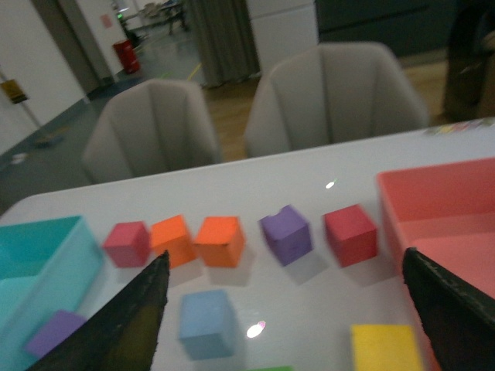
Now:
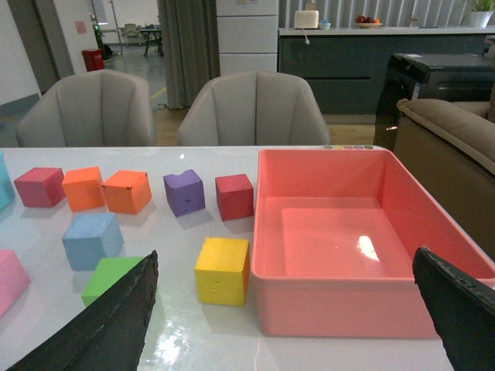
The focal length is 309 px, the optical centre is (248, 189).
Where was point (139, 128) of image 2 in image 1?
[201, 141]
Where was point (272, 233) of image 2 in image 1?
hidden
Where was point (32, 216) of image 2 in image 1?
[128, 280]
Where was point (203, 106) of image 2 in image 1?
[266, 102]
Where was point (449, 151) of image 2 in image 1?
out of view
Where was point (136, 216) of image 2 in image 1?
[236, 270]
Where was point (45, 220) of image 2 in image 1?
hidden
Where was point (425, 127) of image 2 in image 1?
out of view
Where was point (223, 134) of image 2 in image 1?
[291, 128]
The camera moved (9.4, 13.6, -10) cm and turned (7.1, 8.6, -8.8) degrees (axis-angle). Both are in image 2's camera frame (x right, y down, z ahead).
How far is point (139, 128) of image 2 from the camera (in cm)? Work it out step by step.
Match in image 1: (201, 141)
Lens distortion: small
With the camera's turn undone = (201, 141) rotated by (-7.1, -8.6, 8.8) degrees = (158, 168)
Disparity in y = 168 − 128 = 40 px
Pixels from centre = 168 − 189 = -21 px
Depth = (focal length × move down − pixels from centre × move ahead) / disparity = (309 × 13.6 − (-21) × (-10)) / 40 = (4202.4 − 210) / 40 = 3992.4 / 40 = 99.8 cm
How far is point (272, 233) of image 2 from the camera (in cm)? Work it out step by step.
Match in image 1: hidden, so can't triangulate
Estimated depth ≈ 52.9 cm
